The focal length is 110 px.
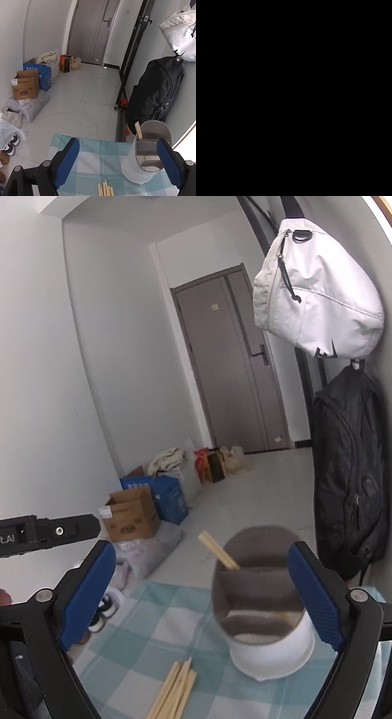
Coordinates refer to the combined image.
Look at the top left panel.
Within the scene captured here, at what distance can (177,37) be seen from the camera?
294mm

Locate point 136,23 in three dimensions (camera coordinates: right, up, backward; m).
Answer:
(0.608, 1.368, -1.647)

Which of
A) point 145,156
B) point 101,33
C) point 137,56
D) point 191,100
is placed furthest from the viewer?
point 101,33

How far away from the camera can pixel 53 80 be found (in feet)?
4.890

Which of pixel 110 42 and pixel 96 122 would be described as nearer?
pixel 96 122

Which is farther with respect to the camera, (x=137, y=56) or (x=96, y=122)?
(x=137, y=56)

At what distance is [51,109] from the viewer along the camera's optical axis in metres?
1.095

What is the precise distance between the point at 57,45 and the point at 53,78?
867mm

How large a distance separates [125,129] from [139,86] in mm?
516

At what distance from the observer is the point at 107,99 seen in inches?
54.76

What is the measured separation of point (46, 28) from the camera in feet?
4.271

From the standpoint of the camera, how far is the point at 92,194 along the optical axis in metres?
0.228

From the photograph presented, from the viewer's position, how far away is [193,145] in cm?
42.0

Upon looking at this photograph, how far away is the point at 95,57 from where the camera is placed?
2421 mm

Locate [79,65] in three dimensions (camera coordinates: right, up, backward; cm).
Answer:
(-34.4, 58.9, -201.7)

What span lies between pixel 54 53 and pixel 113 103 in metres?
0.976

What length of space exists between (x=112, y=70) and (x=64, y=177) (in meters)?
2.407
